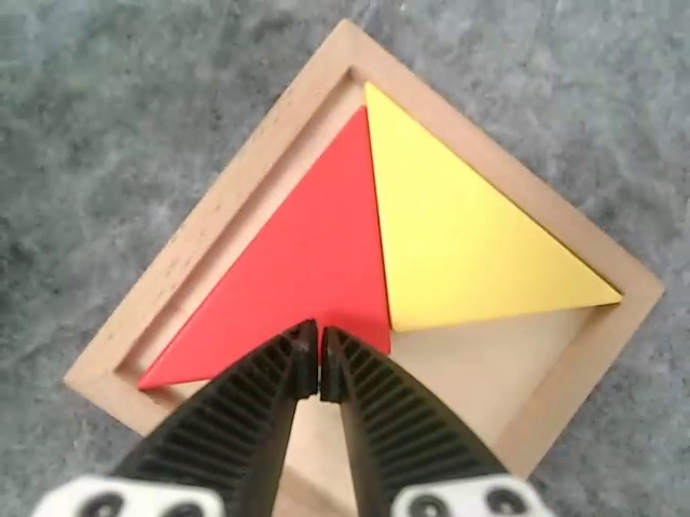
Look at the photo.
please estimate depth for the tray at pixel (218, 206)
About 13.2 cm.
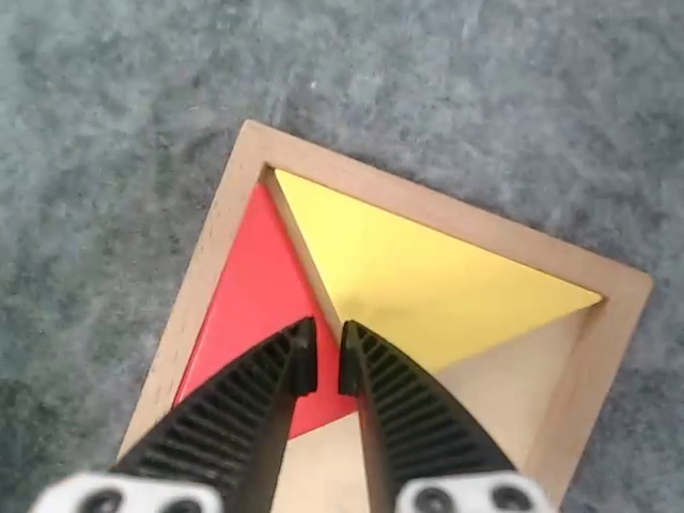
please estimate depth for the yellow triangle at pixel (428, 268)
About 13.6 cm.
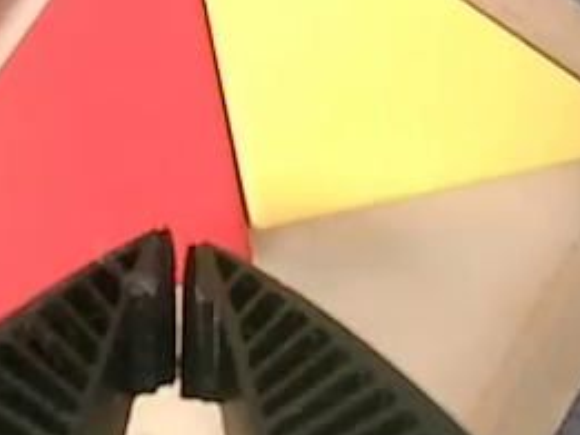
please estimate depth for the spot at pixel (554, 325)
About 17.1 cm.
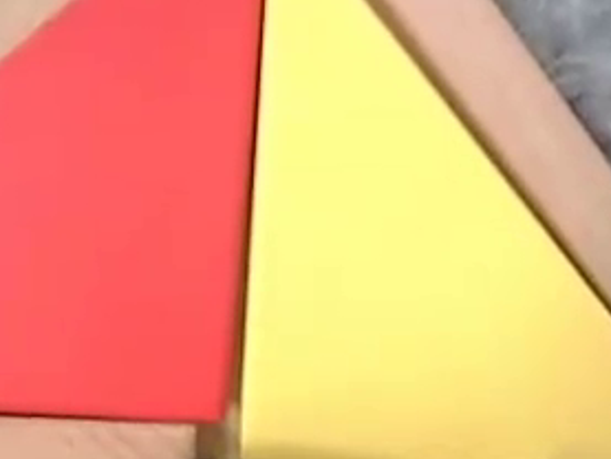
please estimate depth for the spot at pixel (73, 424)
About 12.2 cm.
